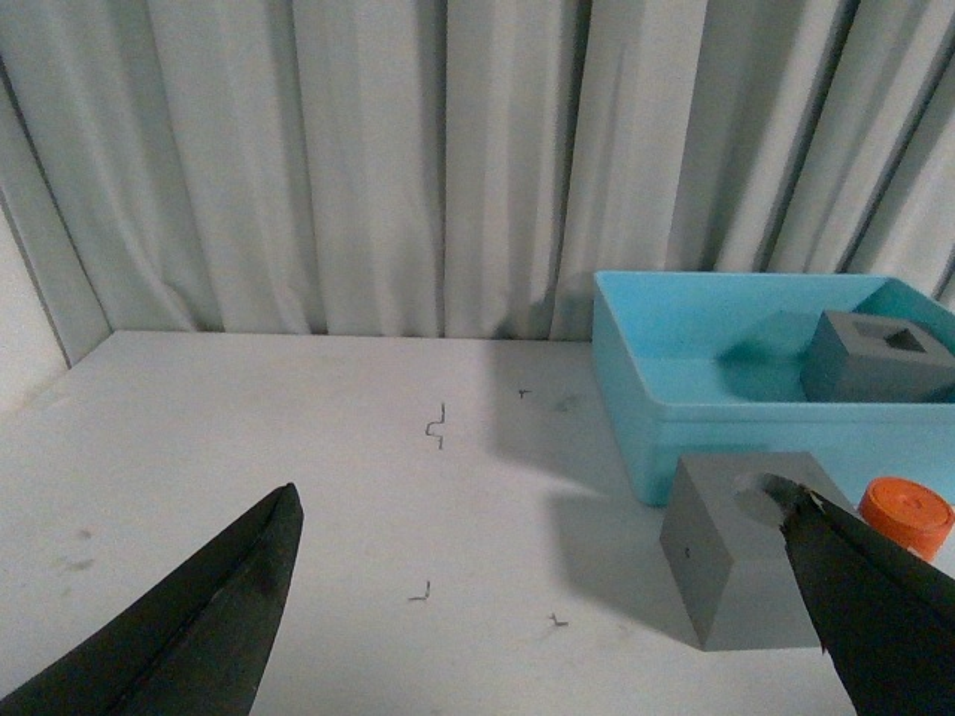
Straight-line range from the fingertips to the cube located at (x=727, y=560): 26.9 cm.
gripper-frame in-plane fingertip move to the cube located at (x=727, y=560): Right by 12.8 cm, down by 18.3 cm.
